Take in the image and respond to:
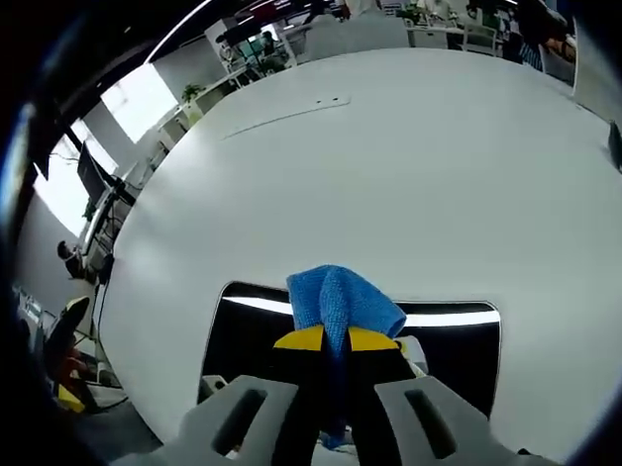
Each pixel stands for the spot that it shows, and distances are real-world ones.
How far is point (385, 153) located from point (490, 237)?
141 mm

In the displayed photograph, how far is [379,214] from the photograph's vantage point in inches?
6.78

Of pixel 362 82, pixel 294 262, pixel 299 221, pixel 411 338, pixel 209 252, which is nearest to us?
pixel 411 338

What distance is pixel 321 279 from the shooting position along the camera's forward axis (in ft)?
0.409

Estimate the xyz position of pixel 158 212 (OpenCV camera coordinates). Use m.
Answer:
(-0.311, -0.043, 0.342)

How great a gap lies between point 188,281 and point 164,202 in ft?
0.804

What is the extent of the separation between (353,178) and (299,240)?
8.4 cm

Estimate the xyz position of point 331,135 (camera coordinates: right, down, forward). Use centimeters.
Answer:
(2.6, -13.3, 26.0)

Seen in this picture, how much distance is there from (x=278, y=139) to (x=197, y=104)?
14.482 feet

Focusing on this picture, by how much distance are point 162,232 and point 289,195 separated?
24.7cm

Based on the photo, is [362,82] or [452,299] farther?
[362,82]

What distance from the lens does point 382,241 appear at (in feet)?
0.519

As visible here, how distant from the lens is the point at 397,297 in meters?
0.131

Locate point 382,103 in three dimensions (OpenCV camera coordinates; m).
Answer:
(0.112, -0.209, 0.273)

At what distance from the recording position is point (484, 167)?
6.14 inches

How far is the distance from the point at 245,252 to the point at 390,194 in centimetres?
15.1

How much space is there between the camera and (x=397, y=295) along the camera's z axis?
0.433 feet

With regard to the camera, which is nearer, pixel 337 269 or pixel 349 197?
pixel 337 269

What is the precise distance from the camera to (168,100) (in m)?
3.545

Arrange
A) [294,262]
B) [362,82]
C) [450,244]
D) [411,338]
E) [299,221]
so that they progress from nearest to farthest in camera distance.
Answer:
[411,338], [450,244], [294,262], [299,221], [362,82]

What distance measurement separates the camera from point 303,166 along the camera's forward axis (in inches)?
9.49

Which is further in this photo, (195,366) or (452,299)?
(195,366)

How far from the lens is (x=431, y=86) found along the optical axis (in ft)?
0.899
